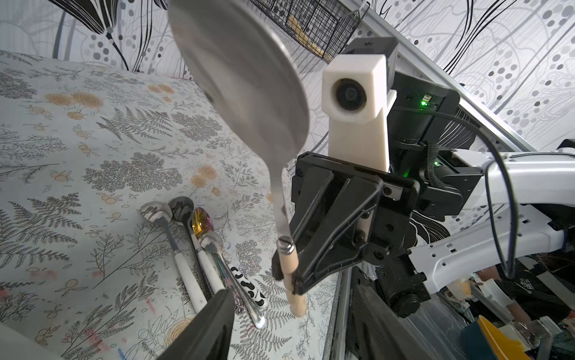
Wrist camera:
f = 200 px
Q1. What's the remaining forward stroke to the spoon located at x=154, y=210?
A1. About 196 millimeters

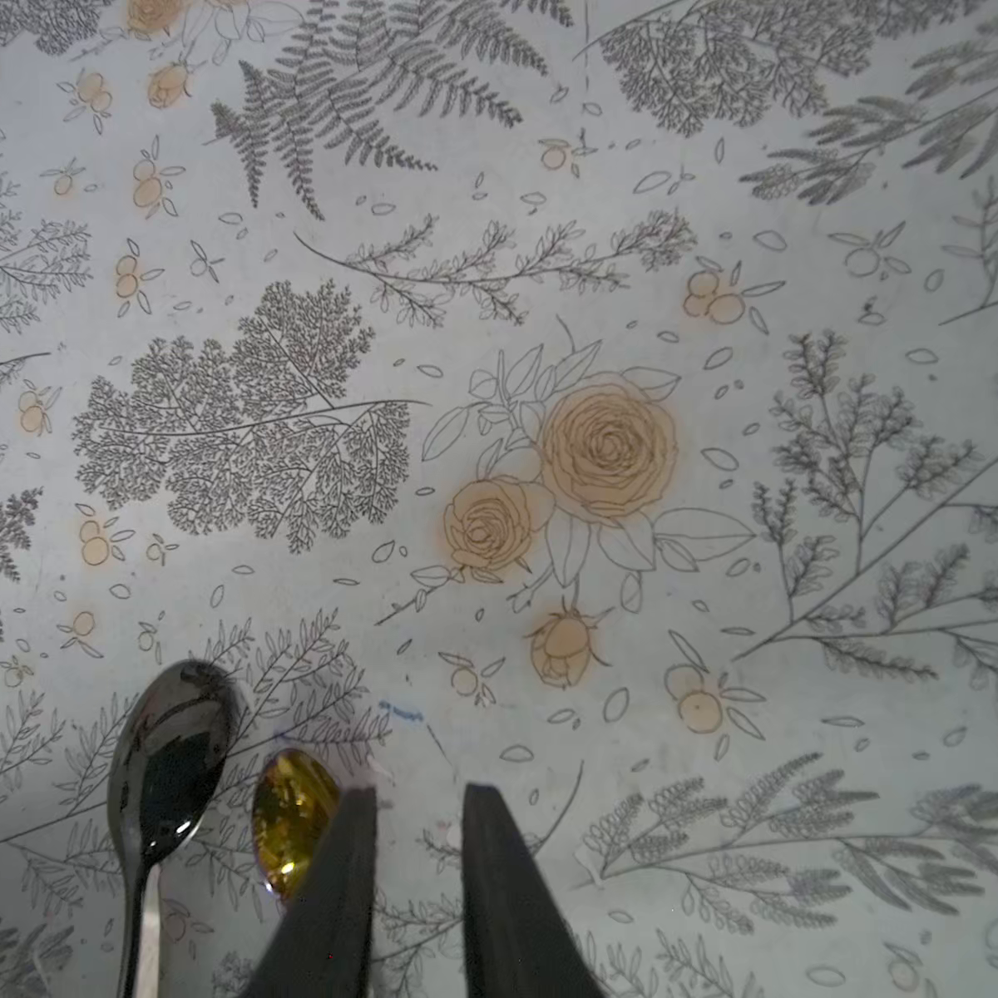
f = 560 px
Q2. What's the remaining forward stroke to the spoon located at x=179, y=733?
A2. About 60 millimeters

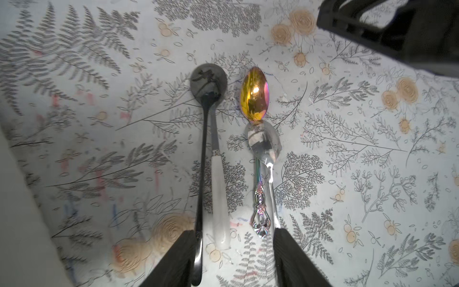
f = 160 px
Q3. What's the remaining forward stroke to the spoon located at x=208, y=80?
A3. About 117 millimeters

